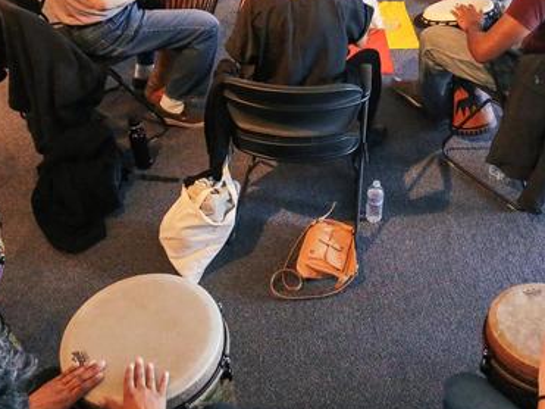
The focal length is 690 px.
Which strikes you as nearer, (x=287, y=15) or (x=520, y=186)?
(x=287, y=15)

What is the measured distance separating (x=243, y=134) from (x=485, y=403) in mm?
1280

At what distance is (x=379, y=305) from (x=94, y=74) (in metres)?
1.43

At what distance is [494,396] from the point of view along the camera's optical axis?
1677mm

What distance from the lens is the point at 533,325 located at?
1.68m

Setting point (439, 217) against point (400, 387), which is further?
point (439, 217)

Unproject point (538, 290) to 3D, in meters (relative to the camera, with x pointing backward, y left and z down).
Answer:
(-1.77, -0.70, 0.23)

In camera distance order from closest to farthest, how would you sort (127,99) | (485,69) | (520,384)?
(520,384) → (485,69) → (127,99)

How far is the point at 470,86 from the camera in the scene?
3.07m

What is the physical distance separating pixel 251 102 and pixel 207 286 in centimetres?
75

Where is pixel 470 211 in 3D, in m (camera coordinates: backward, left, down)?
(-2.88, -0.85, 0.03)

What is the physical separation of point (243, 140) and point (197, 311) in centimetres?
86

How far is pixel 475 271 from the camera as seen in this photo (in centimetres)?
262

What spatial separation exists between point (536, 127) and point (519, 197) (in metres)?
0.38

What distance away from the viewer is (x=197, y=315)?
5.94ft

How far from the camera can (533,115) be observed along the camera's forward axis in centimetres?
251

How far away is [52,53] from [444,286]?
5.62 feet

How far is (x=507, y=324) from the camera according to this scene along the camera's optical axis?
169cm

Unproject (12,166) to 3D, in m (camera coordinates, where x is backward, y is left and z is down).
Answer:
(-3.28, 1.16, -0.18)

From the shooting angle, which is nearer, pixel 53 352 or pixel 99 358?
pixel 99 358

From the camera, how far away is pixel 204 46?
3.27 metres

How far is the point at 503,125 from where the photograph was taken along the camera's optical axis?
103 inches

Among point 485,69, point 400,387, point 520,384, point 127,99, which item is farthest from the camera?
point 127,99
